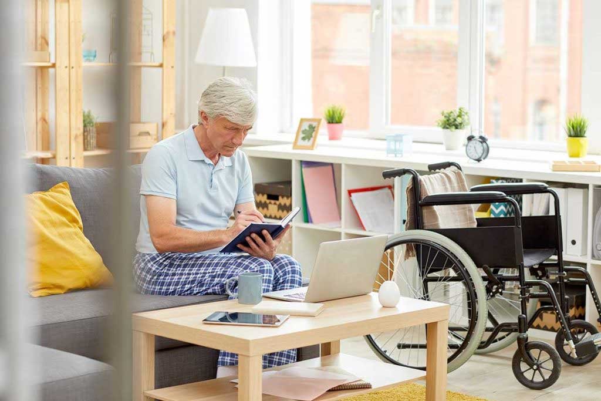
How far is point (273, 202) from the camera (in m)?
7.196
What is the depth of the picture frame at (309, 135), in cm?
713.7
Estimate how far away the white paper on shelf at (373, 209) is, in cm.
664.4
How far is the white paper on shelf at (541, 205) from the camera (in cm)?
570.8
